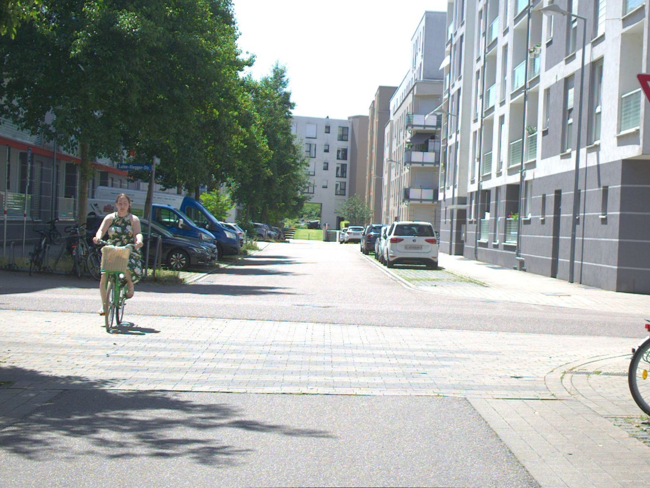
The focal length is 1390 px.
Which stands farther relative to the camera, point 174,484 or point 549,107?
point 549,107

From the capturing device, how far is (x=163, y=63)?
33.9 m

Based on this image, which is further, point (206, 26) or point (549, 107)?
point (549, 107)

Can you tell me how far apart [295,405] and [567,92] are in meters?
32.4

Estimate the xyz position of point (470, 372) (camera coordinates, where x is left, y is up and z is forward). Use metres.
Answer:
(-1.53, -1.35, 14.67)

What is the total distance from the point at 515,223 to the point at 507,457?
44.4 metres

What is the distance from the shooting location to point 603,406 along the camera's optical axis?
38.8ft

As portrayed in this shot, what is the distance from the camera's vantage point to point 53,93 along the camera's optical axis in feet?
109

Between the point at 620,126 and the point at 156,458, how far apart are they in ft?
89.5

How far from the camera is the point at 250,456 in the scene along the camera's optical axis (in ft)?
29.6

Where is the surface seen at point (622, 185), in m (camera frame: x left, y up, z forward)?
(-7.27, 1.41, 33.84)

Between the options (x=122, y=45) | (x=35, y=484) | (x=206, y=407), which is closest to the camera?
(x=35, y=484)

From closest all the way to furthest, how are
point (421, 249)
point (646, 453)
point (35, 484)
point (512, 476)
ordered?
point (35, 484) → point (512, 476) → point (646, 453) → point (421, 249)

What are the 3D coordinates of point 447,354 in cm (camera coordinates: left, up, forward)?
(-147, -131, 1664)

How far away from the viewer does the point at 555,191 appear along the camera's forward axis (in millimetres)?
44184

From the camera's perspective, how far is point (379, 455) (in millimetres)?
9205

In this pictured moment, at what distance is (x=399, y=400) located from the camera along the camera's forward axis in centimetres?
1204

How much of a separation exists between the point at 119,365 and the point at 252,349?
2.31 meters

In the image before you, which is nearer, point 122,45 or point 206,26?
point 122,45

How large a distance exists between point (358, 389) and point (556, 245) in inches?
1230

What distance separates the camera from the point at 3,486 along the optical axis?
7848mm

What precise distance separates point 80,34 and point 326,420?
23.0 m

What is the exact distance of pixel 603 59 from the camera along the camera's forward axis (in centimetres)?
3706
